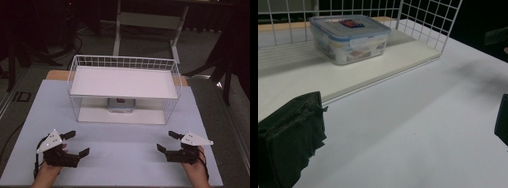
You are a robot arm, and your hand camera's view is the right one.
(1) The box near column 349, row 38: how wide? Reply in plain English.
Solution: I'd estimate 0.126 m.
(2) how far away is the box near column 349, row 38 from the camera in this shot
Reply in plain English.
Solution: Maybe 0.264 m.
